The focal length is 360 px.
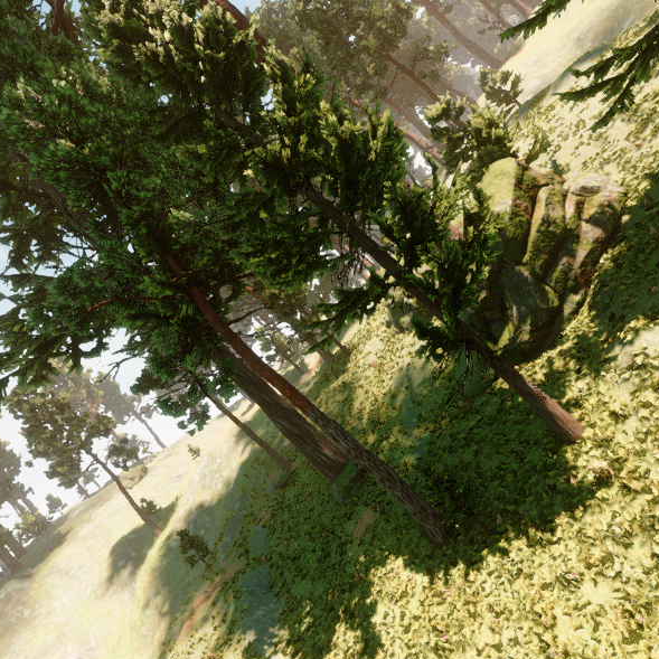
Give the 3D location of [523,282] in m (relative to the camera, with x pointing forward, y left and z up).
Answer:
(15.72, -8.38, 2.04)

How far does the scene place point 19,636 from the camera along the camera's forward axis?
131 ft

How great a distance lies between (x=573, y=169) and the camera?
64.6ft

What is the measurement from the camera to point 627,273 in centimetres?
1394

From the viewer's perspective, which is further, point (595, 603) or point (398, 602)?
point (398, 602)

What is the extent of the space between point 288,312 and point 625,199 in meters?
25.9

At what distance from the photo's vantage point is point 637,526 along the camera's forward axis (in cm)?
957

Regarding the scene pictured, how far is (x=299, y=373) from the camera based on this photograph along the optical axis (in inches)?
2006

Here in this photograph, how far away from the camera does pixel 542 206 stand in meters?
15.6

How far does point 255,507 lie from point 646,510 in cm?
2872

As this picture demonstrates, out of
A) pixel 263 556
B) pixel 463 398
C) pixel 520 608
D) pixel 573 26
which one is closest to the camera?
pixel 520 608

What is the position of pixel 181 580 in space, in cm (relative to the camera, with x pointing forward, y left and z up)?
(3412, 1428, -2417)

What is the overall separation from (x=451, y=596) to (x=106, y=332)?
926 inches

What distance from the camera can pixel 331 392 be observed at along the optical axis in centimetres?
3374

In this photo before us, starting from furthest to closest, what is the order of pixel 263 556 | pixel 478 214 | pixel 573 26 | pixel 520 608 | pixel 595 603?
pixel 573 26 → pixel 263 556 → pixel 478 214 → pixel 520 608 → pixel 595 603

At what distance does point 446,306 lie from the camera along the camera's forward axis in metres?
10.4

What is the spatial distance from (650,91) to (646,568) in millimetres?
20616

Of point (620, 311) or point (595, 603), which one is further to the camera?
point (620, 311)

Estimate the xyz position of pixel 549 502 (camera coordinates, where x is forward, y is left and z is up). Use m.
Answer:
(11.84, -7.20, -5.67)

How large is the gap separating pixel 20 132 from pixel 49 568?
6049cm

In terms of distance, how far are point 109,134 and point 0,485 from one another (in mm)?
76901

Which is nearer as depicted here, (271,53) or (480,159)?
(271,53)

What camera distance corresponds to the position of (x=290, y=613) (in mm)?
17416
